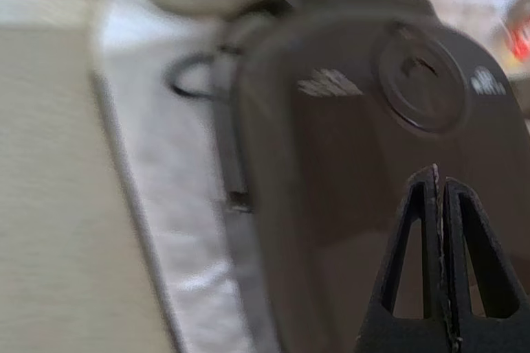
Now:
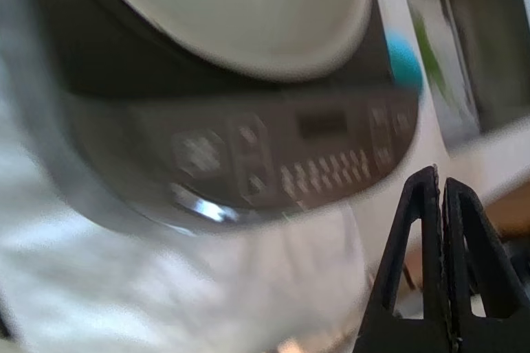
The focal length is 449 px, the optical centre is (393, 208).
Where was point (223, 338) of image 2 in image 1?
out of view
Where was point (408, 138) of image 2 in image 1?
out of view
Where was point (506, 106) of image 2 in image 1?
out of view
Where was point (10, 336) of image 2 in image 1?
out of view
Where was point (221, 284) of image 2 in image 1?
out of view
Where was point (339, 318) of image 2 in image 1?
out of view
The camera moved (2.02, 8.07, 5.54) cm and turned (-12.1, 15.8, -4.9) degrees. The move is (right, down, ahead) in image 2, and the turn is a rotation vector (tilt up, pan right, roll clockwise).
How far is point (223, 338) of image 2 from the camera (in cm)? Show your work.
Same point in image 1: out of view, so can't triangulate
Depth by eye ≈ 42.4 cm
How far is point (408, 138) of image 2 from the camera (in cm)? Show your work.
Same point in image 1: out of view, so can't triangulate
Depth by eye ≈ 36.5 cm
